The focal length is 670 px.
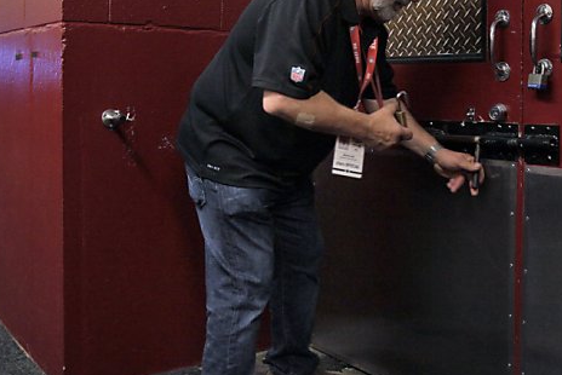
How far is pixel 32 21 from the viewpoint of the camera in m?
2.15

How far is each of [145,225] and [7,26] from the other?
90 centimetres

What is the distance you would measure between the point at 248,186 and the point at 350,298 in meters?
0.77

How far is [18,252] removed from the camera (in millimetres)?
2385

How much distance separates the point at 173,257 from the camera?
89.4 inches

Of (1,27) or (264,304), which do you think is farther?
(1,27)

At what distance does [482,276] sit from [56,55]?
1.39 meters

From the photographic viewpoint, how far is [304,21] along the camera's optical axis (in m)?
1.55

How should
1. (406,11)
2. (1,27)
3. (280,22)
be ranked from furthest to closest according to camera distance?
(1,27) > (406,11) > (280,22)

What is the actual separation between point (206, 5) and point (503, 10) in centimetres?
98

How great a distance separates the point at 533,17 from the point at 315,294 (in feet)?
3.31

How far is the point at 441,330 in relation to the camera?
2013 millimetres

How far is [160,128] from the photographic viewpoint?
2.17 m

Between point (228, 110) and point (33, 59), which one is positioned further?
point (33, 59)

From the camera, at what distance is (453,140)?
188 centimetres

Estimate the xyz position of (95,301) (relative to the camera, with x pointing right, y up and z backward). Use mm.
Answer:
(-572, -344, -2142)

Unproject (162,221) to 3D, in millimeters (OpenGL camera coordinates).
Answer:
(-385, -105, -2230)

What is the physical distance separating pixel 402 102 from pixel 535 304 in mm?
655

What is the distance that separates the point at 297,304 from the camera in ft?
6.76

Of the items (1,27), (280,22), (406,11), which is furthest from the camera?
(1,27)

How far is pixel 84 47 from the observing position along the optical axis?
1991mm

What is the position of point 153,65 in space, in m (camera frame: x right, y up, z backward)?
(-0.41, 0.39, -2.13)

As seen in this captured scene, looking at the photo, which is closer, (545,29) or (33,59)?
(545,29)
